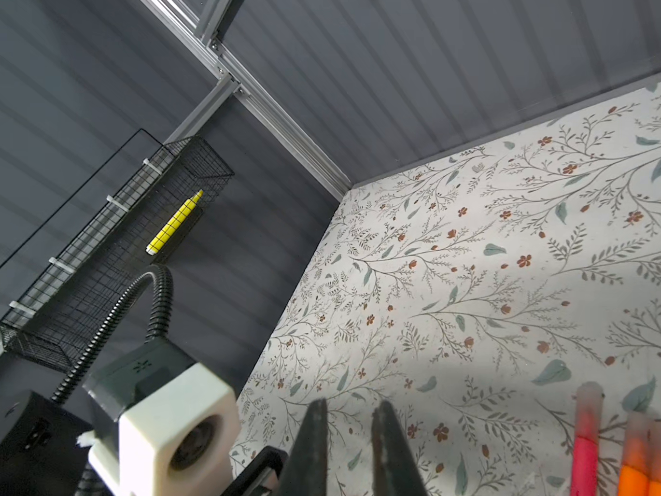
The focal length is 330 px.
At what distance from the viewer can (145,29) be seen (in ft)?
2.19

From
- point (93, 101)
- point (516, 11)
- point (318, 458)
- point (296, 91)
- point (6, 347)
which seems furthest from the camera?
point (296, 91)

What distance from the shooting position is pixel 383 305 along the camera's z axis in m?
0.51

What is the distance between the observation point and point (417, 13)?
0.47 m

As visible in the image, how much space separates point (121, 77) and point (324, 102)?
0.39 m

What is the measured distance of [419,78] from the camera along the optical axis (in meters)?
0.56

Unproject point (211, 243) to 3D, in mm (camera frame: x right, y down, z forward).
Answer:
(-250, -10, 712)

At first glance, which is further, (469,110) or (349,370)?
(469,110)

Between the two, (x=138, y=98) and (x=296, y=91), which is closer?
(x=138, y=98)

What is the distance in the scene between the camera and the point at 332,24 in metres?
0.56

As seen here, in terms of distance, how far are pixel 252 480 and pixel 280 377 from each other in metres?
0.44

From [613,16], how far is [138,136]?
0.77 m

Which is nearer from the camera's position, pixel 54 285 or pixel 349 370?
pixel 349 370

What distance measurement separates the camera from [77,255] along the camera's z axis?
57.4 centimetres

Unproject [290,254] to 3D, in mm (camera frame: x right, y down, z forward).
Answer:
(-96, 14, 810)

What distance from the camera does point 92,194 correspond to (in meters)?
0.60

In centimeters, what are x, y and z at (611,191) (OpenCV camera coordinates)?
(30.6, -5.7, 33.0)

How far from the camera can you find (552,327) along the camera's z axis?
11.94 inches

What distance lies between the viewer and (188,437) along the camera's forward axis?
0.382ft

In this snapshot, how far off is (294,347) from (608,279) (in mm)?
490

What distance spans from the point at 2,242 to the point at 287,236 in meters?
0.48

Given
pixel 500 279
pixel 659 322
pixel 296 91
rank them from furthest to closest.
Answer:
pixel 296 91
pixel 500 279
pixel 659 322

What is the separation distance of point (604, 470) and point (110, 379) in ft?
1.03
